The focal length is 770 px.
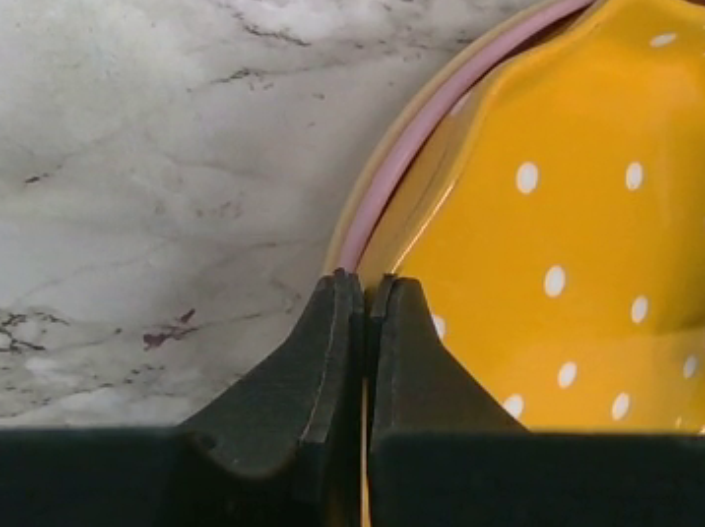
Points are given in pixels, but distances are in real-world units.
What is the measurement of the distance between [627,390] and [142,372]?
0.139 m

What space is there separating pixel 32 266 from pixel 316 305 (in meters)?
0.091

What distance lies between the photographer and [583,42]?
0.588 feet

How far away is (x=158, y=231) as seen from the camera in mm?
195

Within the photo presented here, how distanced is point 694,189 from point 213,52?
0.477 feet

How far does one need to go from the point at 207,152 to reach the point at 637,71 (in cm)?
11.4

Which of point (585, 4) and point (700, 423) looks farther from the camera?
point (700, 423)

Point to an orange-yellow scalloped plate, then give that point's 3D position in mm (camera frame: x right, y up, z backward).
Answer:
(621, 229), at (76, 10, -213)

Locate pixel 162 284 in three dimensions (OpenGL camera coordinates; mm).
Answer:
(-48, -5, -200)

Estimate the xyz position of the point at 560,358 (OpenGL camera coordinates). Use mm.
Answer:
(57, -26, -211)

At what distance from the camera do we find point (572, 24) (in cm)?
17.7

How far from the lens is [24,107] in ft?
0.567

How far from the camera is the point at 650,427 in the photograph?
0.794 feet

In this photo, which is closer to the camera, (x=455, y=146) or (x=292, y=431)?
(x=292, y=431)

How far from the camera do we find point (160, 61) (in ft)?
0.594

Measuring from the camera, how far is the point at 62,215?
18.4 centimetres

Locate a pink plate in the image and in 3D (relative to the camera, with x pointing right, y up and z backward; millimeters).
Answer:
[408, 140], at (12, 26, -161)

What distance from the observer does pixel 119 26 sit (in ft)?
0.572
